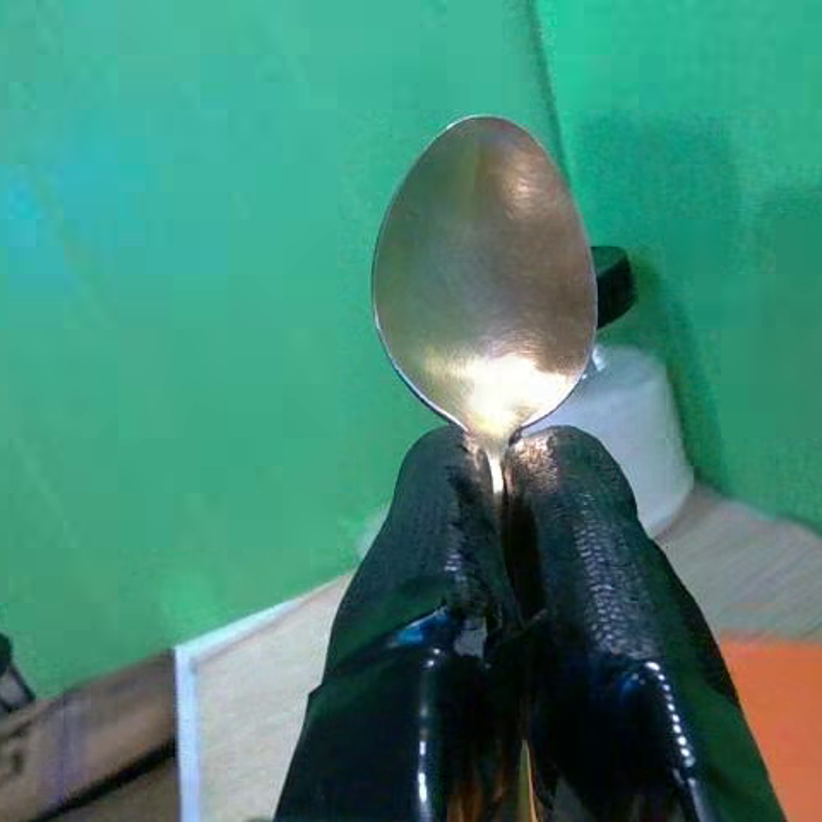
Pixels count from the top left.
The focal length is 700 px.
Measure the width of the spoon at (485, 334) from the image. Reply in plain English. Looks like 4.2 cm.
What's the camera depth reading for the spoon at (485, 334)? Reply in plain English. It's 11.8 cm away.
